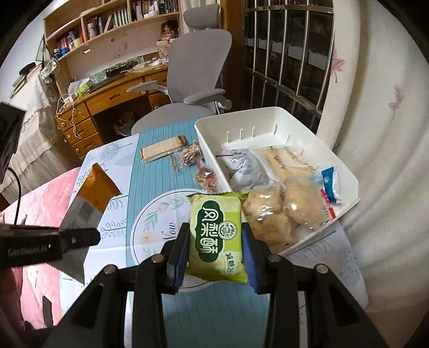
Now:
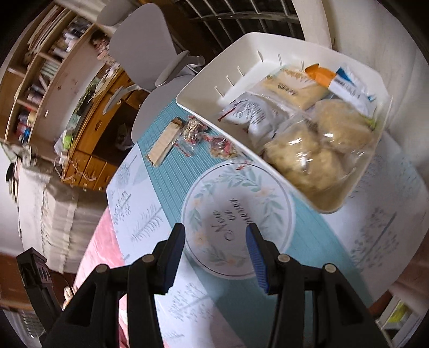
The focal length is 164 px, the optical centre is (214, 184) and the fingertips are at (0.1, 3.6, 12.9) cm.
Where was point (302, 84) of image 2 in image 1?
[294, 164]
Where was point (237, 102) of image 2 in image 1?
[237, 152]
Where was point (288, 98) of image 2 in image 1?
[277, 169]
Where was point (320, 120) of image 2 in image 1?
[289, 190]
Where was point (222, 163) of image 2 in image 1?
[198, 190]
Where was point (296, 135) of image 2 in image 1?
[268, 193]
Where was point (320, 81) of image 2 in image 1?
[308, 168]
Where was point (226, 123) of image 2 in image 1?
[220, 162]
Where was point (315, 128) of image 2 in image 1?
[282, 195]
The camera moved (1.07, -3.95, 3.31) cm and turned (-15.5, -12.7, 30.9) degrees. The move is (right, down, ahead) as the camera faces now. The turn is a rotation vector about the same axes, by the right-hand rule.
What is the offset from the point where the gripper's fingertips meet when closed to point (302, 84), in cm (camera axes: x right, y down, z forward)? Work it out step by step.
Match in image 1: (294, 164)
Lens distortion: too large to triangulate
Estimated depth: about 20.0 cm
Right of the camera: about 14.1 cm
Down from the camera: about -16.2 cm
Offset = (right, down, depth) - fingertips = (14.1, -16.2, 20.0) - (0.1, 3.6, 12.9) = (14.0, -19.8, 7.1) cm
Between the fingers? no
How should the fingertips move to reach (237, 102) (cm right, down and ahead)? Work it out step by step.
Match in image 1: (237, 152)
Lens distortion: too large to triangulate
Estimated depth: about 23.9 cm
Right of the camera: about 3.6 cm
Down from the camera: about -13.2 cm
Offset = (right, down, depth) - fingertips = (3.6, -13.2, 23.9) - (0.1, 3.6, 12.9) = (3.5, -16.8, 11.0) cm
Between the fingers? no
